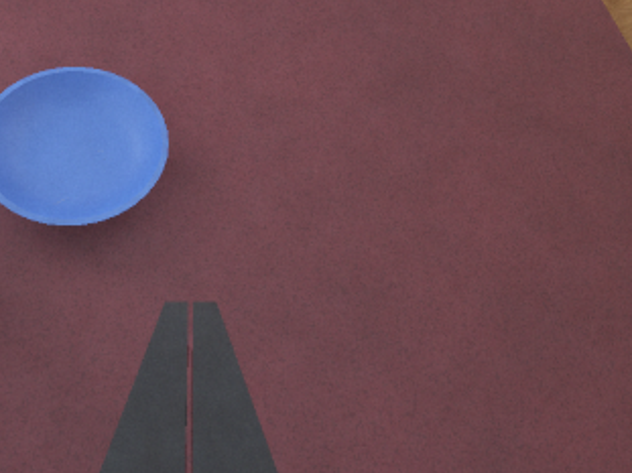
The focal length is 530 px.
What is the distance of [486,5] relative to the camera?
0.401m

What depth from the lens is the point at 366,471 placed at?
0.240 metres

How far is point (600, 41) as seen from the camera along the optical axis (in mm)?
421

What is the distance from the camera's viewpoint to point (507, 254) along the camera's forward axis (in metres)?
0.309

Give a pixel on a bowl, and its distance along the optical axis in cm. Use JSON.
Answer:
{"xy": [72, 147], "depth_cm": 24.2}

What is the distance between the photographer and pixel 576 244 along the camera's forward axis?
12.89 inches

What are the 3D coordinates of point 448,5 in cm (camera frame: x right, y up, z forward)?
(9.3, 17.1, 38.8)

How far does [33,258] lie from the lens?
0.221 m

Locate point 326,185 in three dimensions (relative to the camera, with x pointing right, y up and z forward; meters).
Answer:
(0.003, 0.029, 0.289)

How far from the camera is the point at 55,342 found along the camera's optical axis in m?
0.212

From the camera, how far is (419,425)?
25.5 cm
